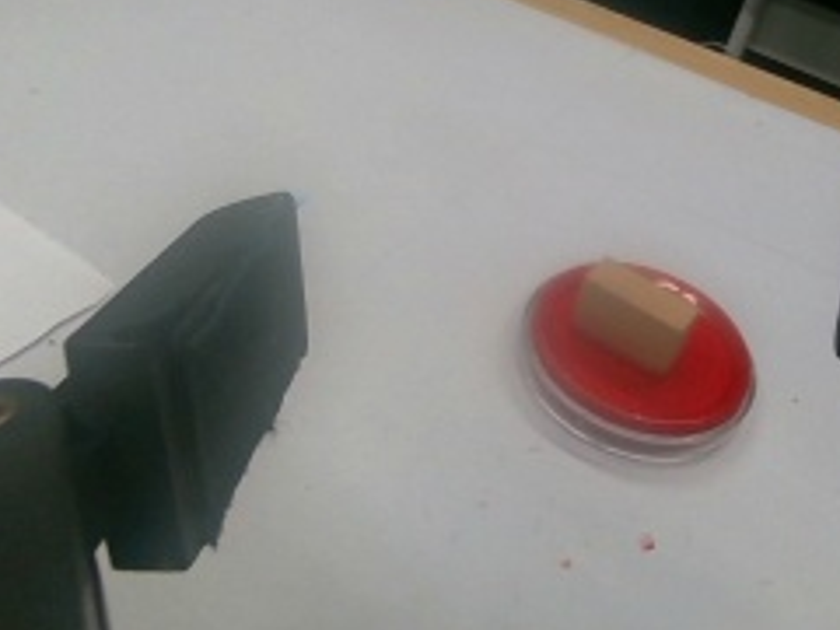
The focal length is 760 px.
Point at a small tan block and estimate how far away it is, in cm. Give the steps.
Position in the image: (635, 313)
Opposite edges: (583, 291), (683, 341)
Apparent size = √((683 − 583)² + (341 − 291)²) = 112 px
Physical size ≈ 3.5 cm
Distance = focal length × physical size / apparent size = 760 × 3.5 / 112 = 23.8 cm
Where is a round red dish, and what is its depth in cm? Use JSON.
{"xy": [645, 414], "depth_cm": 23.0}
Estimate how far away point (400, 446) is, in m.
0.22
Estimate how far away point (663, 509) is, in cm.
22.3
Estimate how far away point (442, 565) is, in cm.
19.7
